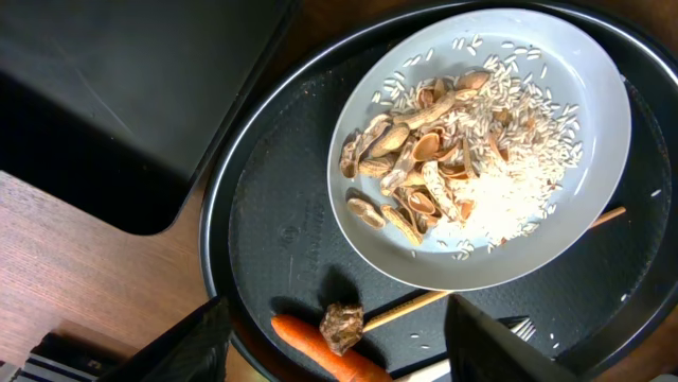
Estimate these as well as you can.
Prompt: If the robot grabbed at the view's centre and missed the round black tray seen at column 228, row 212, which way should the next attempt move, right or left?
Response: left

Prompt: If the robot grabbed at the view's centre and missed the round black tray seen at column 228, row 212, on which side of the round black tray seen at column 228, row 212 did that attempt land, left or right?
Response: right

